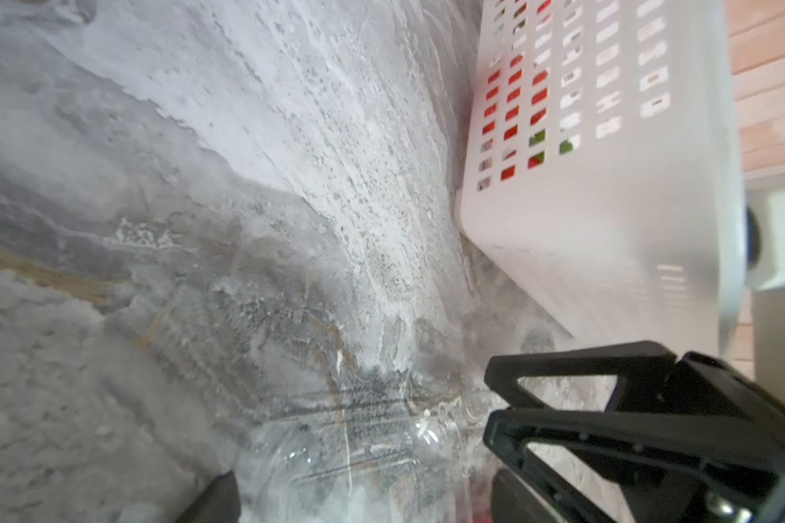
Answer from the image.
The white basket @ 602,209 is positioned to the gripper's right.
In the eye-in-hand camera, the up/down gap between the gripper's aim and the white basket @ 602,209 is five centimetres up.
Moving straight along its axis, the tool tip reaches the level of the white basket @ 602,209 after seven centimetres.
